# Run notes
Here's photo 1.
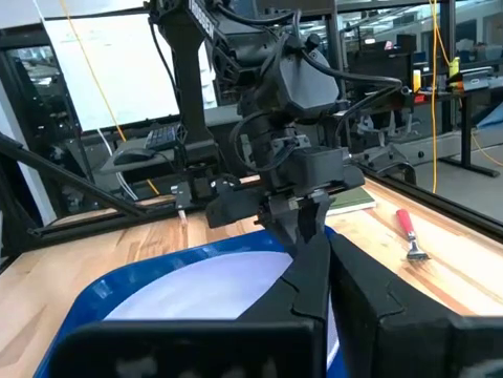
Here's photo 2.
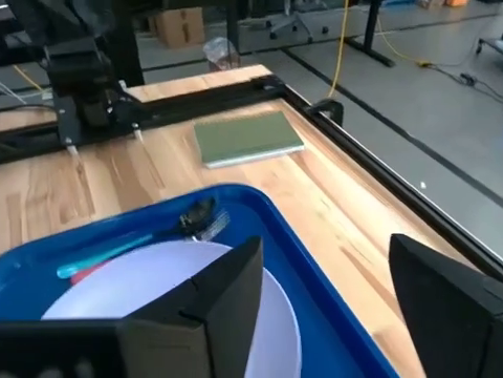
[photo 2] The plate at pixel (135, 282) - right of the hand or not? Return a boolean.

False

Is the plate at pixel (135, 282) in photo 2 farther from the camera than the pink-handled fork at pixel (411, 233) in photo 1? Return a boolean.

False

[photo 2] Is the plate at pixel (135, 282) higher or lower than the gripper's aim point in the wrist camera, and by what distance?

Down: 6.9 inches

